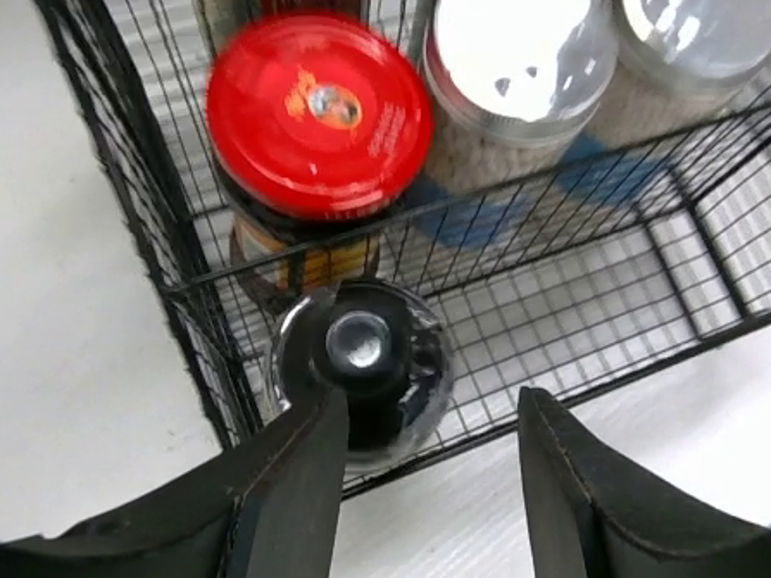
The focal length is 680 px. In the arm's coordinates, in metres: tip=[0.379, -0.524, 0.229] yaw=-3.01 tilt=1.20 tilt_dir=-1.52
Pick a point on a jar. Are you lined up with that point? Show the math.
Jar: at (321, 125)
Going straight down, the gripper lands at: (405, 435)
Gap right in the picture ≈ -0.028 m
Gap up in the picture ≈ 0.084 m
Picture right, in the arm's axes = (cos(yaw), sin(yaw)) = (cos(-3.01), sin(-3.01)) = (-0.991, -0.131)
Picture up, in the arm's axes = (-sin(yaw), cos(yaw)) = (0.131, -0.991)
Move = gap right × picture right + gap up × picture up = -0.028 × (-0.991, -0.131) + 0.084 × (0.131, -0.991) = (0.039, -0.080) m
New position = tip + move = (0.379, -0.524) + (0.039, -0.080) = (0.418, -0.604) m
Distance to move = √(0.039² + (-0.080)²) = 0.089 m
Lined up (within 0.02 m)? 0.089 ≥ 0.02, so no
